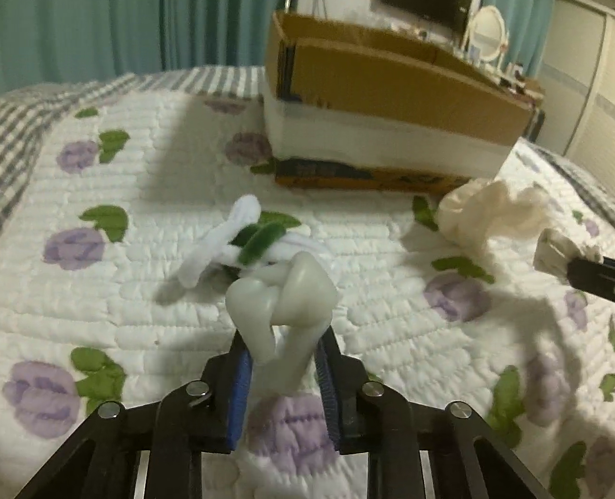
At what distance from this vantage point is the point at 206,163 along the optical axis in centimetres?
18.9

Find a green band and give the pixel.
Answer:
(246, 240)

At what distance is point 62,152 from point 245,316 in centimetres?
20.4

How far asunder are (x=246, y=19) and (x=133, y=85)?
1.500 m

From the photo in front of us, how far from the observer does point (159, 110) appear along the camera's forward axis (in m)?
0.202

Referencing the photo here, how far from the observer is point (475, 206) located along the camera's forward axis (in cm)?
15.8

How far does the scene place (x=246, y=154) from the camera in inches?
8.01

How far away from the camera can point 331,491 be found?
0.272 feet

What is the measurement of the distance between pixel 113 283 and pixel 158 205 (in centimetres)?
5.8

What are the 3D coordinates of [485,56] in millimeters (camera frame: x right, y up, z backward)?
(1268, 1344, -1434)

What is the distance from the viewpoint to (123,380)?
9.4 centimetres

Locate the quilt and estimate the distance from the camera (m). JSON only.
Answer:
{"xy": [142, 320], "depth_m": 0.113}

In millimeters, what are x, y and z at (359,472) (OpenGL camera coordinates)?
(22, -86, -89)

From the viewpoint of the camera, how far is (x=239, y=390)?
78mm

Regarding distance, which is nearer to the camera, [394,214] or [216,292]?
[216,292]

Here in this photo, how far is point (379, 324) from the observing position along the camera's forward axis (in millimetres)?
133

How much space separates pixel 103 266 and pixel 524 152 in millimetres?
599

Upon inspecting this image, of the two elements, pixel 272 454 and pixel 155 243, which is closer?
pixel 272 454

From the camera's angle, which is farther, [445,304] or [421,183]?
[421,183]
